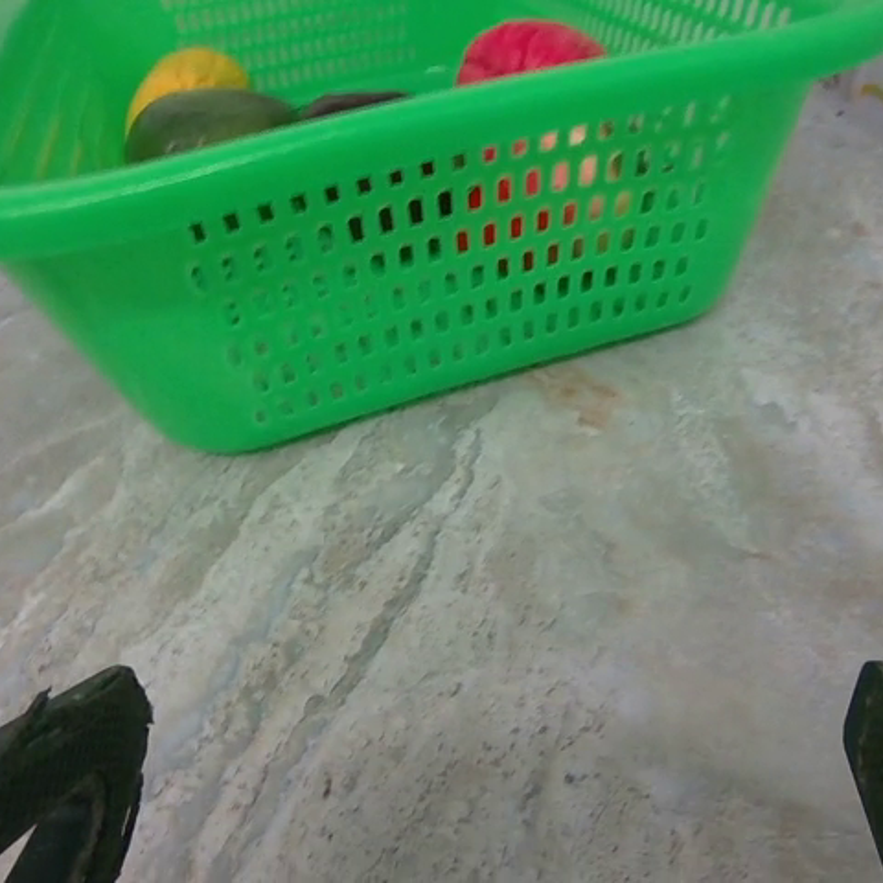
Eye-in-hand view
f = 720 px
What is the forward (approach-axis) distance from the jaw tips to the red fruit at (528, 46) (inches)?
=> 9.3 in
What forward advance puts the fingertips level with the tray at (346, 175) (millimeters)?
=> 81 mm
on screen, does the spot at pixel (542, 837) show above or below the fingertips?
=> below
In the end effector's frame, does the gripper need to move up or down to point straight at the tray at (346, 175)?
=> up
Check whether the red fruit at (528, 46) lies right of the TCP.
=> yes
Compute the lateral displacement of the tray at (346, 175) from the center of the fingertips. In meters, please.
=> 0.030 m left
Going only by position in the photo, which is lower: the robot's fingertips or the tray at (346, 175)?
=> the robot's fingertips
